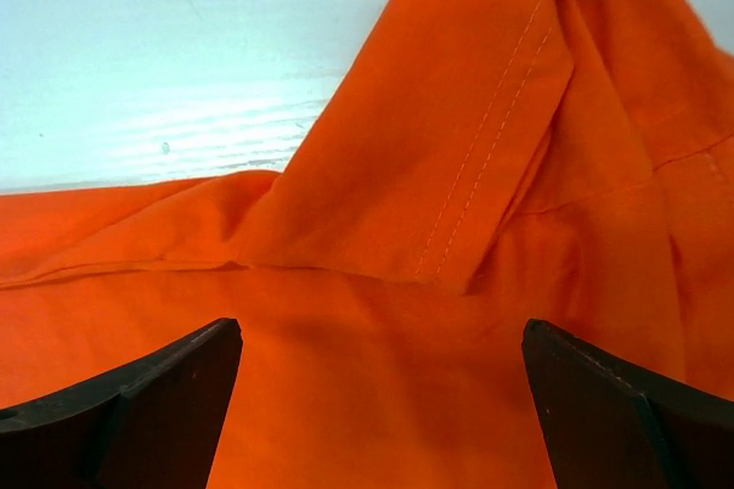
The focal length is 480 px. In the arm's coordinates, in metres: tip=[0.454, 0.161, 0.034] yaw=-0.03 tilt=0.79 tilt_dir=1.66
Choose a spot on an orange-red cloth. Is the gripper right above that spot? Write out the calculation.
Orange-red cloth: pixel (537, 144)
Going straight down, the gripper lands at: (389, 313)
Error right in the image ~ 0.050 m
Error up in the image ~ 0.059 m
Image right, in the arm's axes = (cos(yaw), sin(yaw)) = (cos(-0.03), sin(-0.03)) = (1.000, -0.030)
Image up, in the arm's axes = (-sin(yaw), cos(yaw)) = (0.030, 1.000)
Move = error right * image right + error up * image up = 0.050 * (1.000, -0.030) + 0.059 * (0.030, 1.000) = (0.052, 0.057) m
Goal = tip + move = (0.454, 0.161) + (0.052, 0.057) = (0.506, 0.218) m
Length of the move = sqrt(0.052**2 + 0.057**2) = 0.077 m
Lined up (within 0.02 m)? 0.077 >= 0.02, so no
